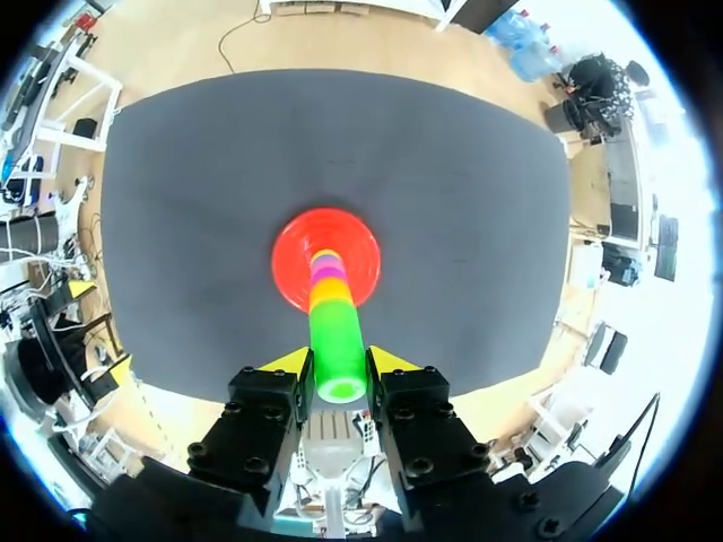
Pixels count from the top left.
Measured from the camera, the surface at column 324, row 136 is 34.2 cm away.
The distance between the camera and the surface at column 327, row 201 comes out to 36.4 cm.
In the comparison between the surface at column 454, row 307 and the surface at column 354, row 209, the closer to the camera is the surface at column 354, row 209.
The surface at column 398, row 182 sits 37.0 cm from the camera.
